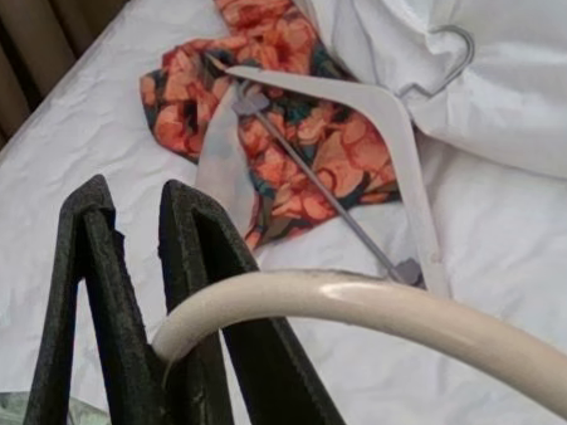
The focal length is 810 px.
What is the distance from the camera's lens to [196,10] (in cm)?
124.0

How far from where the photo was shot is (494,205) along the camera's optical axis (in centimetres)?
96.0

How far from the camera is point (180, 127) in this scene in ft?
3.51

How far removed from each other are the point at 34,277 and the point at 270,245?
0.30 meters

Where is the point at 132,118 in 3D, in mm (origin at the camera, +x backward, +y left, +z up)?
(-1136, 214, 133)

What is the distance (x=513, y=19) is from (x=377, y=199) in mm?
234

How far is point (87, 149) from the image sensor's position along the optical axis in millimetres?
1116

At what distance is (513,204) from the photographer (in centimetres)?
95.8

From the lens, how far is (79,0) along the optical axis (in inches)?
75.50

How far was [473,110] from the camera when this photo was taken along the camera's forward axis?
926 millimetres

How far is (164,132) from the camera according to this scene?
1075 mm

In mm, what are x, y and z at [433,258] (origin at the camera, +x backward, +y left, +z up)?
(-916, -150, -49)

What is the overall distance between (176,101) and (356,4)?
25.0 cm

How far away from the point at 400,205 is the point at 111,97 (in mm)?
453

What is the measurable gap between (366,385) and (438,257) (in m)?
0.16

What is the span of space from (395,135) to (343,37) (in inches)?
6.45

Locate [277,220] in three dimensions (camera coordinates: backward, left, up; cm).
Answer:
(-97.3, 1.2, -1.0)

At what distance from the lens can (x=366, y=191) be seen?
0.99 metres
